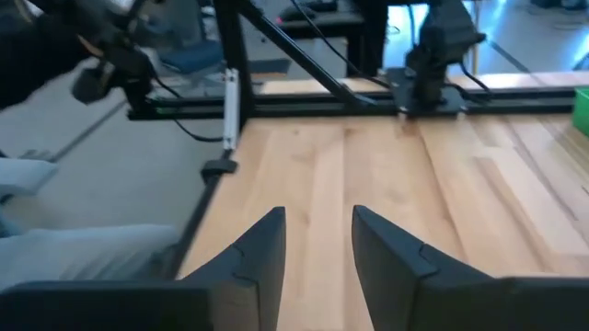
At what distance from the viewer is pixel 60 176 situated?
200.6cm

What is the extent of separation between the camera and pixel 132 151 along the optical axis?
2.157m

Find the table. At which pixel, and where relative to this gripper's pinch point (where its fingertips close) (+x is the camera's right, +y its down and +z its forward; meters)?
(317, 241), offset (0.021, 0.074, 0.268)

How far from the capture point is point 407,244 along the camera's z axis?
7.6 centimetres

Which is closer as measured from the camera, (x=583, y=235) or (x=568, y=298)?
(x=568, y=298)

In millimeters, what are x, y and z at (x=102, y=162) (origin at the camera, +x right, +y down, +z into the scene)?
(-1330, -41, 2087)

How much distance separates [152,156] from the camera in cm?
207.7

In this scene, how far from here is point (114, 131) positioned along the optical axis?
7.934 ft

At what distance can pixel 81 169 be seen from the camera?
2040mm

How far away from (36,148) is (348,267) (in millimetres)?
2867

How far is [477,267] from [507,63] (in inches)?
123.22

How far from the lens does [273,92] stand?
2.323 ft

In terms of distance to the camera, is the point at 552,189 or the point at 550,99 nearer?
the point at 552,189

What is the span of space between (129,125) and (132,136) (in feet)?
0.718

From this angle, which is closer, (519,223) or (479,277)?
(479,277)

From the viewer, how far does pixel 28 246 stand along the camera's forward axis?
64.4 cm

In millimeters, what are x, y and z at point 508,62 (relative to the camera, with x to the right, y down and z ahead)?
(1981, -963, 2713)

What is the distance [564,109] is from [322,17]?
0.712 meters
